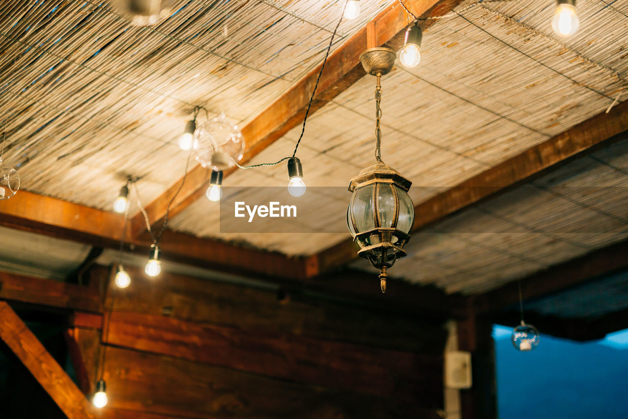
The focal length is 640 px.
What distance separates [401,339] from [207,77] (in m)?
5.15

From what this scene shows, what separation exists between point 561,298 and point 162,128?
6174 millimetres

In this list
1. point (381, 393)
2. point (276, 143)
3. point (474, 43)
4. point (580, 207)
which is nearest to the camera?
point (474, 43)

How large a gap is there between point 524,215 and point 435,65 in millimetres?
2667

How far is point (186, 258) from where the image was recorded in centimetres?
645

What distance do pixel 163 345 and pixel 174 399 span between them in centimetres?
56

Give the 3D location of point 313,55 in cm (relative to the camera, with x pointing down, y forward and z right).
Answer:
(-104, 432, 0)

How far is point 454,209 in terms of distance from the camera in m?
5.89

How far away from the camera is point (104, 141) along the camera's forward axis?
4.99 meters

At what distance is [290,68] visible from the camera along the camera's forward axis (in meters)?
4.41

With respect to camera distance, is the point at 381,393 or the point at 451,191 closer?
the point at 451,191

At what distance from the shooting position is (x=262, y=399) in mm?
7043

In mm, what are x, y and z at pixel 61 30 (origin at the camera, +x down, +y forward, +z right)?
(-1086, 3857, -1534)

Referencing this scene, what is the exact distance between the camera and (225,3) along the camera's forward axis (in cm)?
376

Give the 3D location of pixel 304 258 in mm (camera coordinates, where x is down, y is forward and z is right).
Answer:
(563, 7301, -110)

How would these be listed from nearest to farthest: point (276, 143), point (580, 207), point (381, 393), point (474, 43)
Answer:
point (474, 43) → point (276, 143) → point (580, 207) → point (381, 393)

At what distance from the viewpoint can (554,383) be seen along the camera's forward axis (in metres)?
17.8

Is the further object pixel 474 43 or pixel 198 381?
pixel 198 381

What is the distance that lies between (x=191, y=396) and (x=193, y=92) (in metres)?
3.53

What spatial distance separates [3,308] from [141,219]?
4.82 feet

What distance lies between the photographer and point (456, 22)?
3967 mm

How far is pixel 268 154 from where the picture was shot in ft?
17.3

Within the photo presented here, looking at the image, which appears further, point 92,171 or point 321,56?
point 92,171
